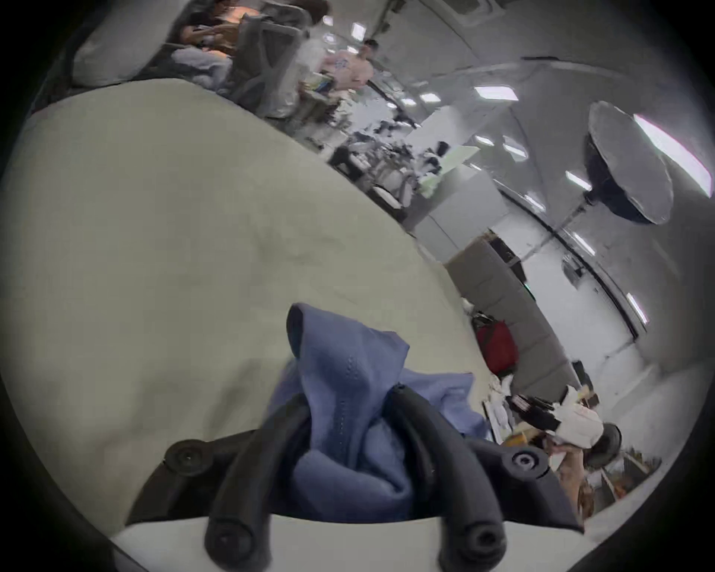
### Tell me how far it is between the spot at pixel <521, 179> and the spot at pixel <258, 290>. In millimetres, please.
distance from the spot at pixel <521, 179> to the spot at pixel <258, 290> is roughly 8740 millimetres

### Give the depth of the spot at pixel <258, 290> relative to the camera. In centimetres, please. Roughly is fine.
The camera is separated from the spot at pixel <258, 290> by 25 centimetres.

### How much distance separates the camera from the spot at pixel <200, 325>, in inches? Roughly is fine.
Along the camera's viewing axis, the spot at pixel <200, 325> is 7 inches out.

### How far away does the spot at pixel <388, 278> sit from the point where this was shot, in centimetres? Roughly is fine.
The distance between the lens and the spot at pixel <388, 278> is 57 centimetres.

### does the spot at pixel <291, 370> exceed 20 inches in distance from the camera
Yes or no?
No

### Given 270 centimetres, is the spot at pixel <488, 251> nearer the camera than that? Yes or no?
Yes

